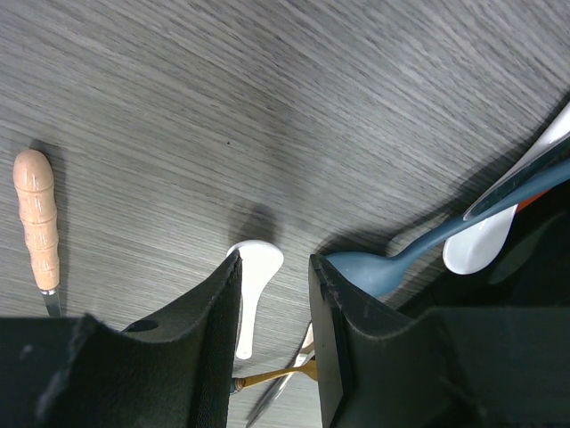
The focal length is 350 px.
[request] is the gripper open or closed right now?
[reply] the gripper is open, with a gap between its two black fingers.
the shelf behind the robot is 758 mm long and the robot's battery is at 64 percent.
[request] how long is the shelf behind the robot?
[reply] 758 mm
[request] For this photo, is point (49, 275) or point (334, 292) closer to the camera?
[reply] Point (334, 292)
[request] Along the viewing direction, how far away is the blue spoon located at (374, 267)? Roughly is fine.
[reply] Approx. 16 cm
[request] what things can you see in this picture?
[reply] there are white and blue spoons, a gold utensil, a tool with a ridged tan handle and some other utensils on a grey wood-grain surface, plus the black gripper fingers.
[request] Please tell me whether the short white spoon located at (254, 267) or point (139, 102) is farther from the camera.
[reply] The short white spoon located at (254, 267)
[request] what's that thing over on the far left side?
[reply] it's a tool with a ridged tan handle and a metal part at its lower end.
